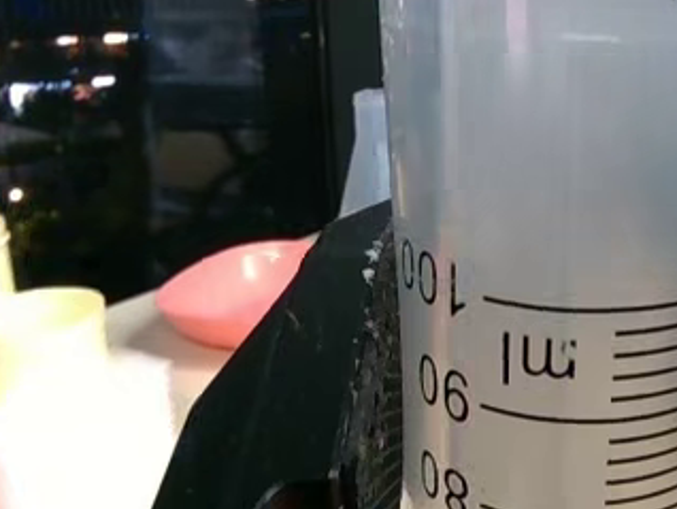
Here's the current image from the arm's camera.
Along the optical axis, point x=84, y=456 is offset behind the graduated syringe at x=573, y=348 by 13.1 inches.
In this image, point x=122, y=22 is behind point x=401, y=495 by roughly 37.0 inches.
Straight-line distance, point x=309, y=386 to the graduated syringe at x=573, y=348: 0.9 inches.
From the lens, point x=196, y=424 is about 2.8 inches away.
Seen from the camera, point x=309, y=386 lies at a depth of 2.7 inches.
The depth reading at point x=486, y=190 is 2.7 inches.
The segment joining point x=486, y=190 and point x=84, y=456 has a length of 14.5 inches.
